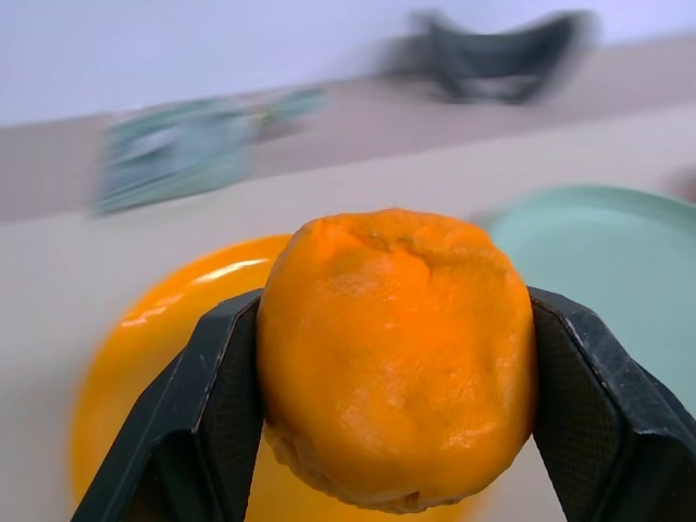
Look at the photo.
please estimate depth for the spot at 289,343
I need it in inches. 2.9 in
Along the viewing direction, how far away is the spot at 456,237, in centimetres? 8.8 cm
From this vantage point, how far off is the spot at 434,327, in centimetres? 7.6 cm
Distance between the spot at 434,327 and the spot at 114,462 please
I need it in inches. 2.1 in
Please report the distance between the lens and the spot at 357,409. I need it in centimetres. 6.8 cm
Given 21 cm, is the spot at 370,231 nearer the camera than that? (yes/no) yes
